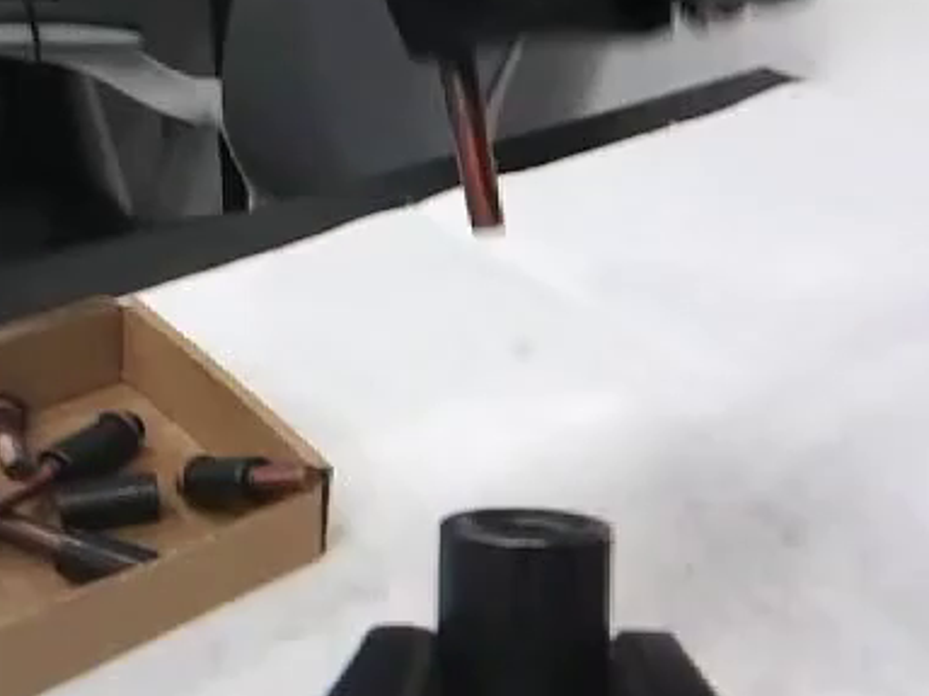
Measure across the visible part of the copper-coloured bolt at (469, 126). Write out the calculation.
Real span ≈ 4.3 cm
Endpoints: (456, 61), (490, 229)
Span in the image = sqrt((490 - 456)^2 + (229 - 61)^2) = 171 px
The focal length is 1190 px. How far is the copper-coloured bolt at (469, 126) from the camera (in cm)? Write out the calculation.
Depth = focal length * real span / span in the image = 1190 * 4.3 / 171 = 29.9 cm
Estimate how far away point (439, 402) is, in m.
0.523
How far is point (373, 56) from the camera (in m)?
1.071
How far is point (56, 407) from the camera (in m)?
0.499
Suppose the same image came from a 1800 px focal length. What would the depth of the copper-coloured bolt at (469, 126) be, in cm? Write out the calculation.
Depth = focal length * real span / span in the image = 1800 * 4.3 / 171 = 45.3 cm
